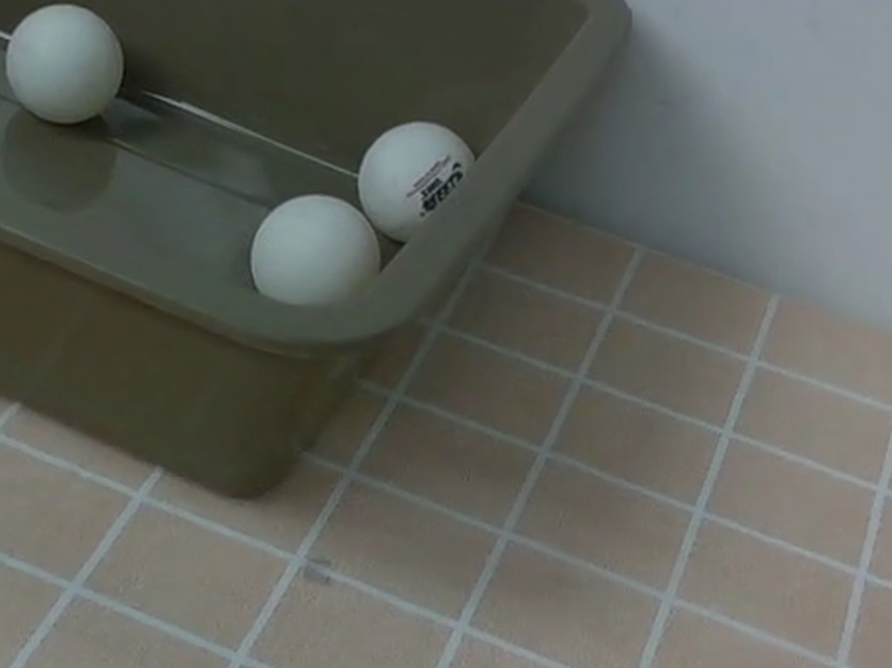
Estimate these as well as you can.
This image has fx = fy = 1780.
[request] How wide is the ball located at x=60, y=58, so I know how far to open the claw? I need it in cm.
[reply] 3.9 centimeters wide.
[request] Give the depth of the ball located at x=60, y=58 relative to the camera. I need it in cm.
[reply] I'd estimate 60.0 centimeters.
